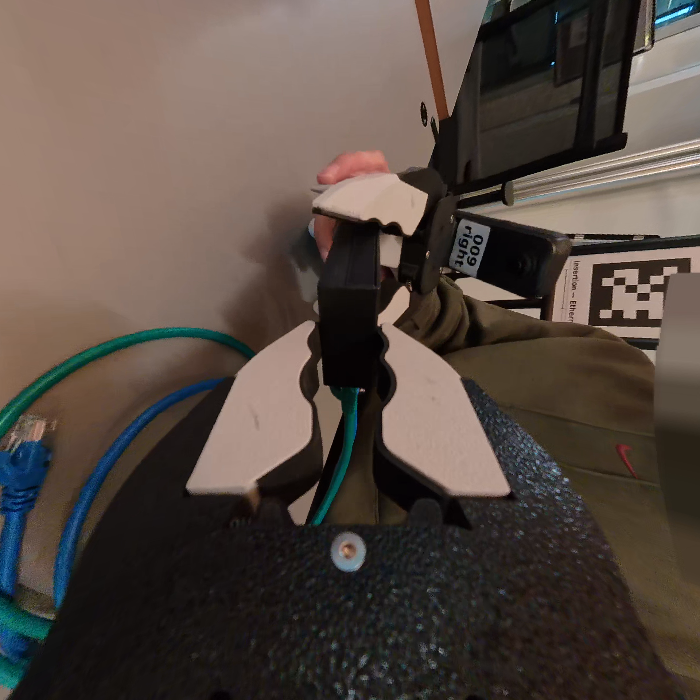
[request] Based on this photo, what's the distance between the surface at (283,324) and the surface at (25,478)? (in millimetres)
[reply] 172
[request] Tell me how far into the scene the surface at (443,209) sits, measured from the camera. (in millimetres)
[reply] 210
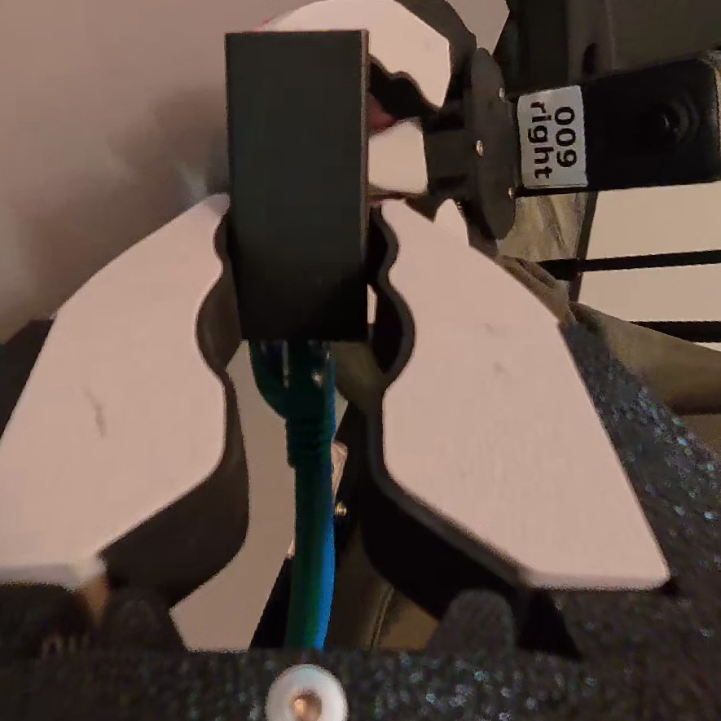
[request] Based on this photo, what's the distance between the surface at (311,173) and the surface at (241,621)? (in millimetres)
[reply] 266
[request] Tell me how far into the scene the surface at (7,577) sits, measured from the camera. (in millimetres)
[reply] 63
